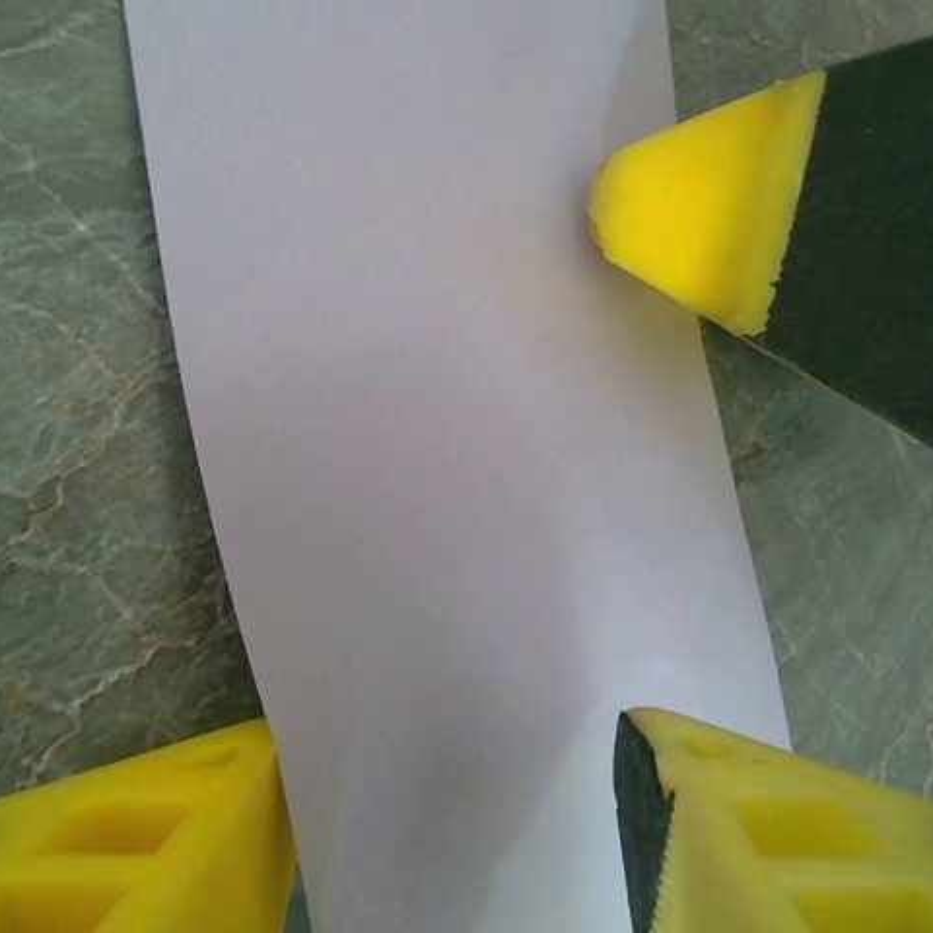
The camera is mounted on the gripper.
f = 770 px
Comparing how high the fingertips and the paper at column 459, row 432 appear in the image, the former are lower.
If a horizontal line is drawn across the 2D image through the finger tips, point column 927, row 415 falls above it.
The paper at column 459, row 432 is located 4.7 centimetres from the end effector's fingertips.
